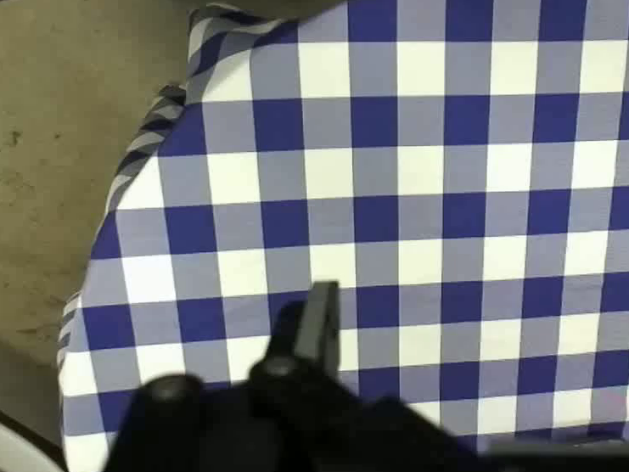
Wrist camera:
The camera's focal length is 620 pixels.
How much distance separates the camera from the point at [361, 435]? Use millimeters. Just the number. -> 91
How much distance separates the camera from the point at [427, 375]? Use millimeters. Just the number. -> 614
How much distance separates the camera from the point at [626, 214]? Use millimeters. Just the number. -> 558
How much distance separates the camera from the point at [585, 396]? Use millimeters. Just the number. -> 625
